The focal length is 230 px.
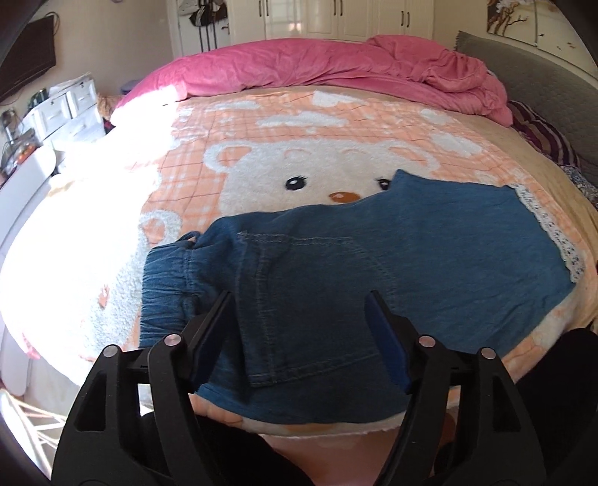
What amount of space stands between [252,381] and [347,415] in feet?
0.204

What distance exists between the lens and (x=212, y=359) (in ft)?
0.251

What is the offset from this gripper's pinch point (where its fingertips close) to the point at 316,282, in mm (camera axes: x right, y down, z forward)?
(12, -5, 25)

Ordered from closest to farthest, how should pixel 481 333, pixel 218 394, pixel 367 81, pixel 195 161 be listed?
1. pixel 218 394
2. pixel 481 333
3. pixel 195 161
4. pixel 367 81

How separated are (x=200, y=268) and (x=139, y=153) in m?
0.394

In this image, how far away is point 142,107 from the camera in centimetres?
63.7

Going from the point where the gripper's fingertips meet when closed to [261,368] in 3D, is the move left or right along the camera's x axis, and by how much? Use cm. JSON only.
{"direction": "left", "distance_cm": 2.1}

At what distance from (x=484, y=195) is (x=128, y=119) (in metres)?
1.043

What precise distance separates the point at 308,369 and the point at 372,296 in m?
0.059

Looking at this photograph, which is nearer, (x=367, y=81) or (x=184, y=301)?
(x=184, y=301)

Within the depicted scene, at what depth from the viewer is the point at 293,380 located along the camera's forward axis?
11.4 centimetres

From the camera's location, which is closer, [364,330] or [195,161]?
[364,330]

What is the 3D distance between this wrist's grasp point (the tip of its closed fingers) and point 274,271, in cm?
2.9

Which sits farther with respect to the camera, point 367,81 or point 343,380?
point 367,81

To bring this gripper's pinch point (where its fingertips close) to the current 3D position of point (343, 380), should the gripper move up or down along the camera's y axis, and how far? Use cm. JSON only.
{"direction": "down", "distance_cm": 5.1}

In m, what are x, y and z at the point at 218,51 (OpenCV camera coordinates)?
(-0.305, -0.712, 0.617)

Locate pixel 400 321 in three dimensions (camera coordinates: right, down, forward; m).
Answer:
(0.042, 0.034, 0.084)

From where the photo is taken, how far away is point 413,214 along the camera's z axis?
216 mm

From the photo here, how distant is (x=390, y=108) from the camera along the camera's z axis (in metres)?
0.492

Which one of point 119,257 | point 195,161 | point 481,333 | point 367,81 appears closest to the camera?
point 481,333

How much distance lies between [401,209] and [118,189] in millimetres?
409

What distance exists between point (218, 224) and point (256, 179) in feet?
0.465

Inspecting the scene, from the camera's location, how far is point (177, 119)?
48.6 cm

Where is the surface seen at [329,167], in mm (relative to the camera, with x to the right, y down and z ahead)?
(42, -97, 302)

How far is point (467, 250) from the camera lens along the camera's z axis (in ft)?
0.608

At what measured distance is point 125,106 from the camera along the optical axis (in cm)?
62.7

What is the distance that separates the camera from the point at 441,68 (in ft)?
1.894
